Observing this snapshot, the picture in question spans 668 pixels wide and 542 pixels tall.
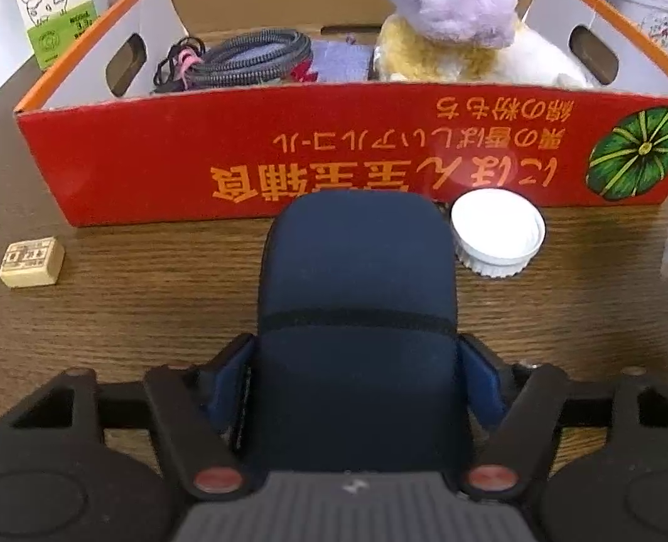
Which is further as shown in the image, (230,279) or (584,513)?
(230,279)

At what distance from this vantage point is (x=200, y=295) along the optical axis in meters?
0.190

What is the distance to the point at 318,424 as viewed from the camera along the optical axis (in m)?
0.125

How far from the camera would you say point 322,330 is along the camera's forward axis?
140mm

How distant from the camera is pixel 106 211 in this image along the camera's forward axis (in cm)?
20.7

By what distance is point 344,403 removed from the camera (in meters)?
0.127

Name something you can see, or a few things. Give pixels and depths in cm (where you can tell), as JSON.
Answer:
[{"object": "red cardboard box", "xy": [361, 181]}, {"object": "navy zip case", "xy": [355, 288], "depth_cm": 14.8}, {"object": "counter", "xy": [110, 313], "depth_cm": 18.5}]

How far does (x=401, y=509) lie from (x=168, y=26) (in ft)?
1.210

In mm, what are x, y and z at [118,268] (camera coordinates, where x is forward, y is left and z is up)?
(201, 100, 0)

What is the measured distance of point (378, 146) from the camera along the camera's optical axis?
181 mm

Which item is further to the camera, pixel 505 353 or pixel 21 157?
pixel 21 157

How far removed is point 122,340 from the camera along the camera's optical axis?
17.7 cm

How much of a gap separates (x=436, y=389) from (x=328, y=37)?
0.309m

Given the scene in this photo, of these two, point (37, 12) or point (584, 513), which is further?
point (37, 12)

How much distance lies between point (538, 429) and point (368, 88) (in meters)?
0.129

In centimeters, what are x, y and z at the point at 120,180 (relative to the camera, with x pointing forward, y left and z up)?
(19.1, 9.5, 3.9)

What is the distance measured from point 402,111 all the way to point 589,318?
114 mm

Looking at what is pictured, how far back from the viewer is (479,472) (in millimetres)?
63
